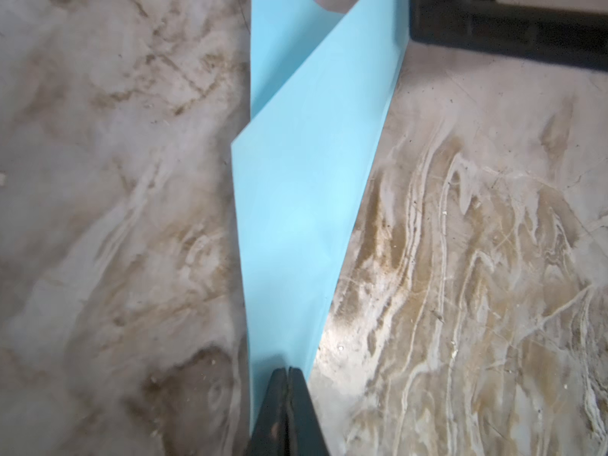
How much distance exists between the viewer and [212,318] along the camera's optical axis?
89 millimetres

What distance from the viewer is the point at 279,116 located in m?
0.101

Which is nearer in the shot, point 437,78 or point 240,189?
point 240,189

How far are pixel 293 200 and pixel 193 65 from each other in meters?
0.060

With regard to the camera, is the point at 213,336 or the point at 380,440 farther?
the point at 380,440

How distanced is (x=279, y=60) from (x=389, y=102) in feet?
0.187

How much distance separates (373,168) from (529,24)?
0.061 meters

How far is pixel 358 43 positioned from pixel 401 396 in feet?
0.481

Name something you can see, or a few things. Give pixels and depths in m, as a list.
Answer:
- paper (304,178): 0.102 m

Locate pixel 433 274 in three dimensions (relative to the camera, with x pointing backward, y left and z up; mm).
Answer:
(-129, -63, -22)

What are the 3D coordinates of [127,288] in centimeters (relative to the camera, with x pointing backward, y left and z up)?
(-8.0, 5.8, -1.9)

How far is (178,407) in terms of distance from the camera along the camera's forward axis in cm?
8.2

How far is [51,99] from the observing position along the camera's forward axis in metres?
0.078

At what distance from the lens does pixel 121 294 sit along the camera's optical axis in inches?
3.12

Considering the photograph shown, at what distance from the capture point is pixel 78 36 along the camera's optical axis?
0.272ft

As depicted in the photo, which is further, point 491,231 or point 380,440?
point 491,231

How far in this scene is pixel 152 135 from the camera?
0.088 metres

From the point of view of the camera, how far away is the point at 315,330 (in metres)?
0.102
